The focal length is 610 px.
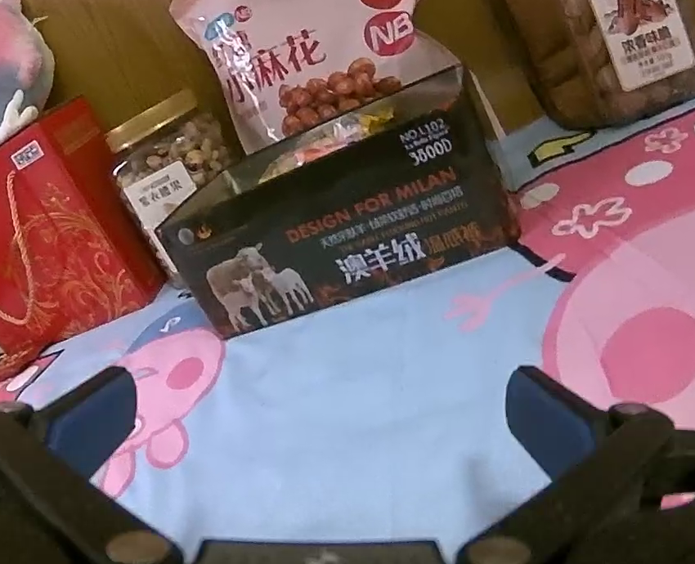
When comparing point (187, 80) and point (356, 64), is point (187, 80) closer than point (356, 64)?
No

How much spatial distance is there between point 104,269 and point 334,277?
0.896 ft

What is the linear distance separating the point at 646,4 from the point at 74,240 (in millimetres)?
492

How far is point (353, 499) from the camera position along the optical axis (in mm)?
218

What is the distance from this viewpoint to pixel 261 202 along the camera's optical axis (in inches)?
13.14

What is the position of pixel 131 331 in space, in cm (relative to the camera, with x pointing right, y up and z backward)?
(-17.8, -4.3, -48.3)

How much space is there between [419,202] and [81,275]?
352 millimetres

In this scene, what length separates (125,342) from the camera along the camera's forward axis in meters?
0.467

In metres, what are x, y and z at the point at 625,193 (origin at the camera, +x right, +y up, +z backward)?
(0.150, 0.045, -0.303)

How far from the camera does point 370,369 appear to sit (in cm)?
28.6

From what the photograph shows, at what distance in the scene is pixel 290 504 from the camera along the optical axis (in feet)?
0.755

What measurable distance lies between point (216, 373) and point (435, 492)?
0.610 ft

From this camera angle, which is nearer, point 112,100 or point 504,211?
point 504,211

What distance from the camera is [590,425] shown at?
9.4cm

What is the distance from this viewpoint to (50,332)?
0.555 metres

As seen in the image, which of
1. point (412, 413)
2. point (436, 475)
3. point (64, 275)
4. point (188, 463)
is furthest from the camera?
point (64, 275)

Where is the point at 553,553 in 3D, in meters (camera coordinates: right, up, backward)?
(0.022, -0.030, -0.059)

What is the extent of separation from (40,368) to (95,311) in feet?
0.250

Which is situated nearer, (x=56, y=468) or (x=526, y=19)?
(x=56, y=468)

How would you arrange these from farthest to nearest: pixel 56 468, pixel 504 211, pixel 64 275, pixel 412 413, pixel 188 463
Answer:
pixel 64 275
pixel 504 211
pixel 188 463
pixel 412 413
pixel 56 468

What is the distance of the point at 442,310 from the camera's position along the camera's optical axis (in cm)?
29.9

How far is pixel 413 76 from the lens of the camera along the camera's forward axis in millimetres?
453

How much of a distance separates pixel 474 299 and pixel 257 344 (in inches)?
5.28
